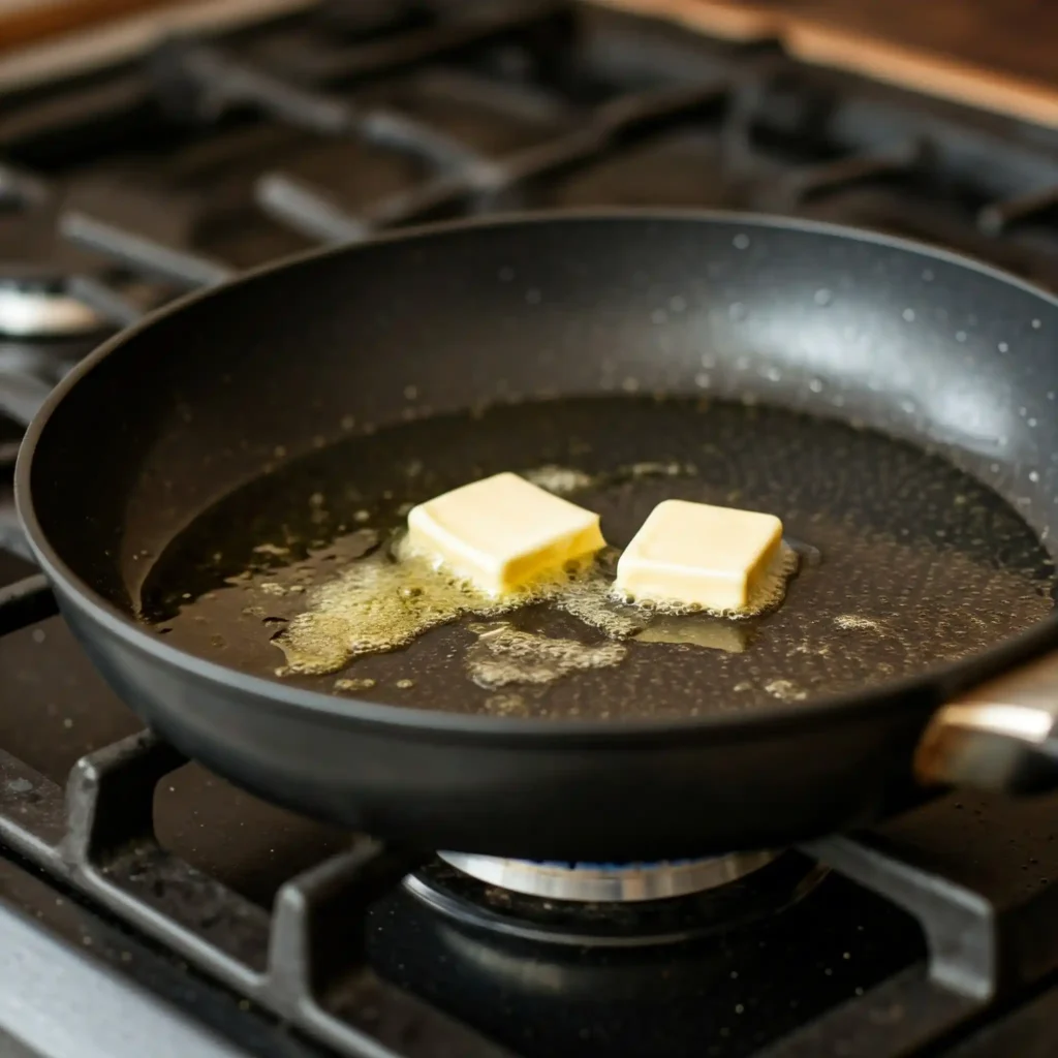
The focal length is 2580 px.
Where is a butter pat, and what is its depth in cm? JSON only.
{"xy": [502, 533], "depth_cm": 63.3}
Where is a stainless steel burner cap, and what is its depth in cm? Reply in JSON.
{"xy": [610, 877], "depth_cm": 54.7}
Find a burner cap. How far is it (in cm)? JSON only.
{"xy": [617, 913], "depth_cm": 54.9}
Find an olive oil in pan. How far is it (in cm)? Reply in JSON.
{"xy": [620, 467], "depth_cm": 70.2}
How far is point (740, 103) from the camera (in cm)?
86.2
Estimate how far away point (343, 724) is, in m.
0.494
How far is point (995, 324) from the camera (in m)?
0.694
